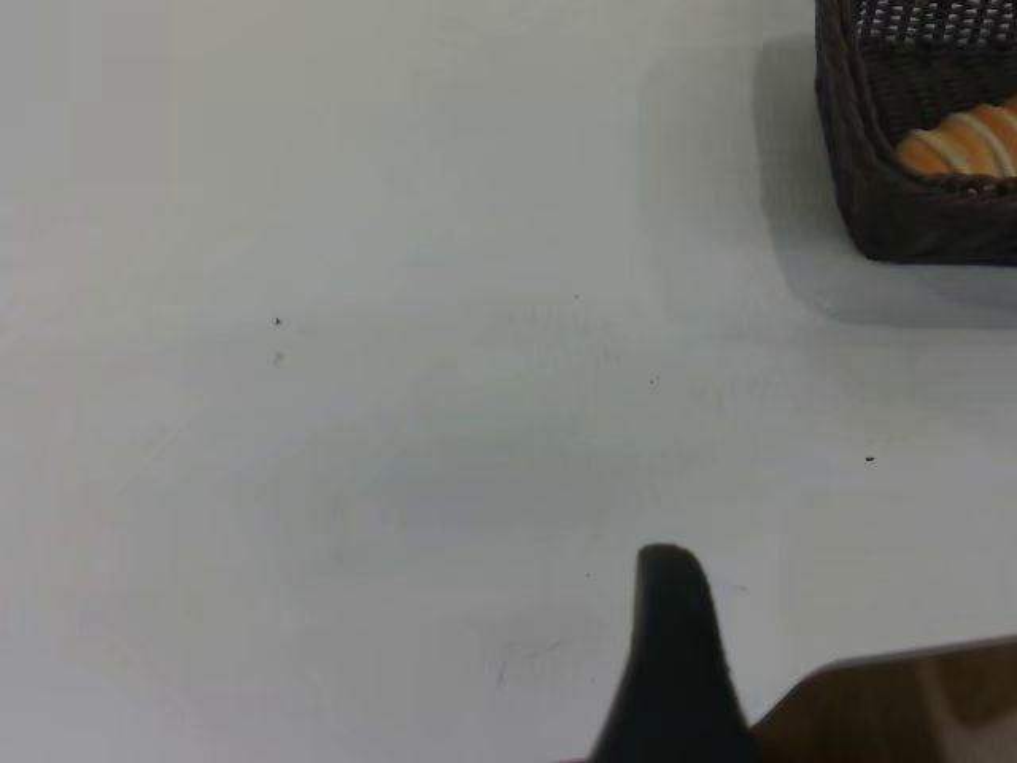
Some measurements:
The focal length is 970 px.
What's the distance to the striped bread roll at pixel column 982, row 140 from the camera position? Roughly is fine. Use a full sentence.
The picture puts the striped bread roll at pixel column 982, row 140 at a depth of 47 centimetres.
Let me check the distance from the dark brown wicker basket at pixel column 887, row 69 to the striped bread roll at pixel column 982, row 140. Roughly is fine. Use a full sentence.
Between the dark brown wicker basket at pixel column 887, row 69 and the striped bread roll at pixel column 982, row 140, the distance is 11 centimetres.
